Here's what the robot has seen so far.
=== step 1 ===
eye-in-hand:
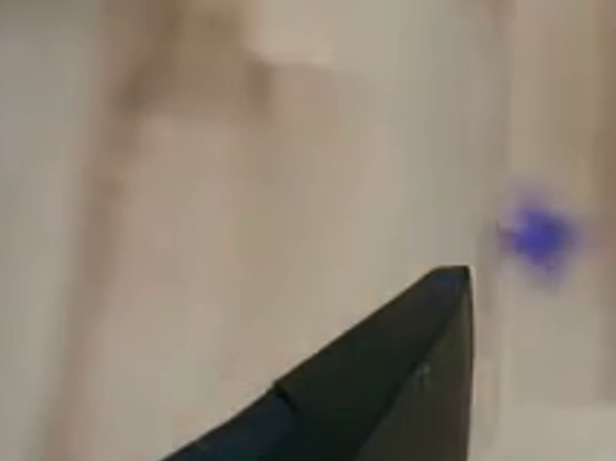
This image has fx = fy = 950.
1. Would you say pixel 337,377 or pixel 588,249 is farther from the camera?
pixel 588,249
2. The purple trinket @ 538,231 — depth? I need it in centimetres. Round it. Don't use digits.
twenty-nine centimetres
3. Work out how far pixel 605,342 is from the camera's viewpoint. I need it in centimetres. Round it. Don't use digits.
twenty-eight centimetres
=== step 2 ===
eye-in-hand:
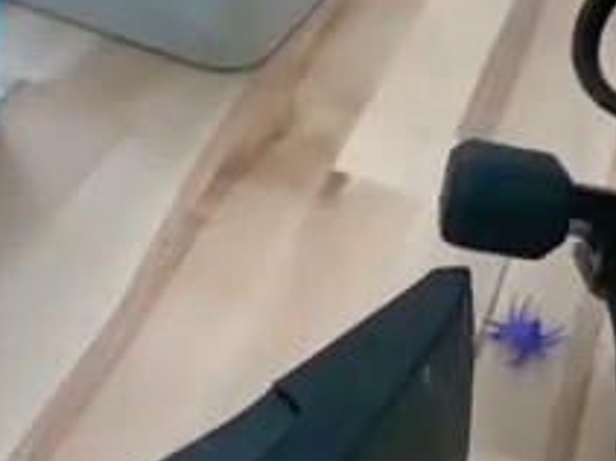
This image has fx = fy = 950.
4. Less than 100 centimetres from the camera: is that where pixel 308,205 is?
yes
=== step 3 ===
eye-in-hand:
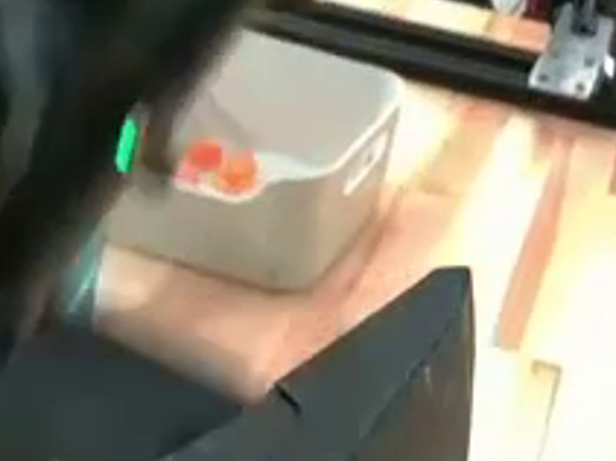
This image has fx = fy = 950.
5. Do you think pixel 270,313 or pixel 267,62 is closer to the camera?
pixel 270,313
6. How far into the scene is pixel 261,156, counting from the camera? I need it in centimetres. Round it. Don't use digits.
sixty-four centimetres
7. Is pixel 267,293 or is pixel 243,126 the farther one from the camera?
pixel 243,126
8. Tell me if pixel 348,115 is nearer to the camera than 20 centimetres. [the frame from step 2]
no
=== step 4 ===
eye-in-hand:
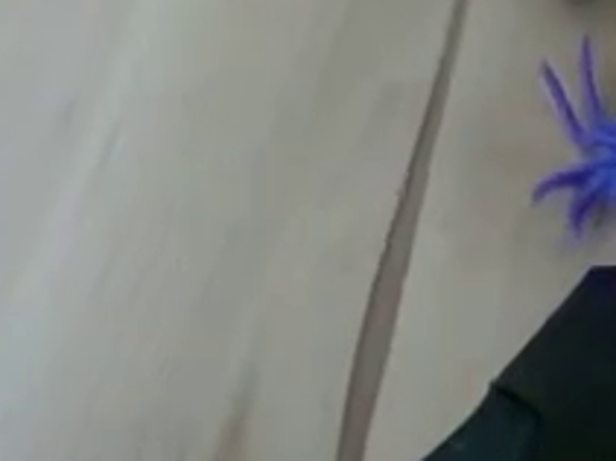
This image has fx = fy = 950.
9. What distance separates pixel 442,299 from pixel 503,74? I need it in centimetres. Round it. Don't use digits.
three centimetres
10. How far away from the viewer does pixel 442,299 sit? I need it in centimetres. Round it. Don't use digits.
eleven centimetres
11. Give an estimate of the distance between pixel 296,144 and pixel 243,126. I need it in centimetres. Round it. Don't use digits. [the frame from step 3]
four centimetres
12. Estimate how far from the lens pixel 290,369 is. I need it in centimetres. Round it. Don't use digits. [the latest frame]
eleven centimetres
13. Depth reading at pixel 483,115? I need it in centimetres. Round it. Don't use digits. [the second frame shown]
forty-six centimetres
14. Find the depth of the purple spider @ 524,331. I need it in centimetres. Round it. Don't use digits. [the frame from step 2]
thirty-seven centimetres
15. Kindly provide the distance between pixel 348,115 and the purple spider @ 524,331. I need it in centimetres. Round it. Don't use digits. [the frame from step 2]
fourteen centimetres
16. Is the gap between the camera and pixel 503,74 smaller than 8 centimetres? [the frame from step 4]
no
